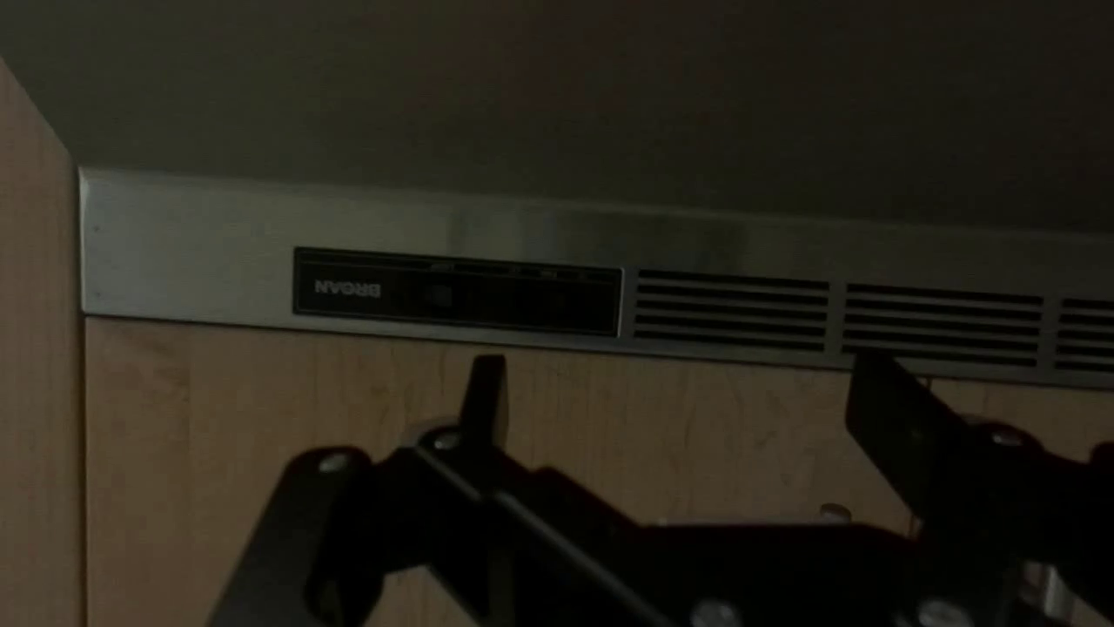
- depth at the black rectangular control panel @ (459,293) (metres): 0.28
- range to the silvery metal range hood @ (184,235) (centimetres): 28
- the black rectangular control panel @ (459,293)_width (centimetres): 3
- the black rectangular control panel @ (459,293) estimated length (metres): 0.14
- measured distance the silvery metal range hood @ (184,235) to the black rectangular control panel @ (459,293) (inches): 5
